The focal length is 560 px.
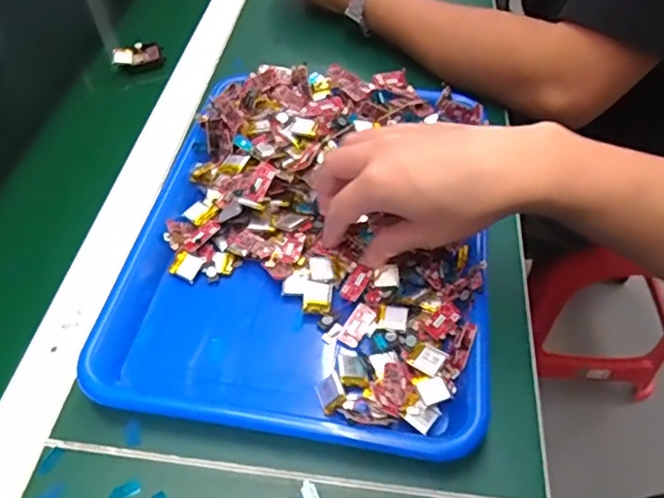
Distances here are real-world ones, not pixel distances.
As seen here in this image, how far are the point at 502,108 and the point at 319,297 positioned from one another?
0.929 ft

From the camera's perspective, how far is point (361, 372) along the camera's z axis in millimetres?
359

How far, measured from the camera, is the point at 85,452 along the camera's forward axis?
1.105 feet

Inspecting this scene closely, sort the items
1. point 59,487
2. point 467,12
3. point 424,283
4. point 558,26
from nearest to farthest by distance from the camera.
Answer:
1. point 59,487
2. point 424,283
3. point 558,26
4. point 467,12

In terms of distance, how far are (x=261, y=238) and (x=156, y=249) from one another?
7.7 centimetres

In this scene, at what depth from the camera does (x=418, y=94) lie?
0.51m

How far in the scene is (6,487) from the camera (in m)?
0.32

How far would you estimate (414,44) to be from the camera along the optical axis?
0.56 m

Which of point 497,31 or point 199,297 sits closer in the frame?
point 199,297

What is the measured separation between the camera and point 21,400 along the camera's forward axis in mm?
355

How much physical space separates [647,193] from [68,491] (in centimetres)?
37.8

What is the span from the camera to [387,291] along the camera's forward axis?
393mm

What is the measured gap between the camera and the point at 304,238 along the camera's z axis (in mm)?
414

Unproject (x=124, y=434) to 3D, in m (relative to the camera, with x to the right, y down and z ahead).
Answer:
(-0.128, 0.114, 0.345)

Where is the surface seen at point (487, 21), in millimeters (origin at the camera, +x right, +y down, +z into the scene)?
(144, -211, 520)

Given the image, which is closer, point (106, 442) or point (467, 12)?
point (106, 442)

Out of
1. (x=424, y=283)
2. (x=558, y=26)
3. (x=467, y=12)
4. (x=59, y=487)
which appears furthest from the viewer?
(x=467, y=12)

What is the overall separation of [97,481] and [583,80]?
467mm

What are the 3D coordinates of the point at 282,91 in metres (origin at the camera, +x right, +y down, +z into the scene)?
(-0.043, -0.139, 0.494)

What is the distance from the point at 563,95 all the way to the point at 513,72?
0.05 metres

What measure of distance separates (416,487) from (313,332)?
0.12 m

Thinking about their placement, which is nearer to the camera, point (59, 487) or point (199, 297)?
point (59, 487)

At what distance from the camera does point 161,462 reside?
13.13 inches
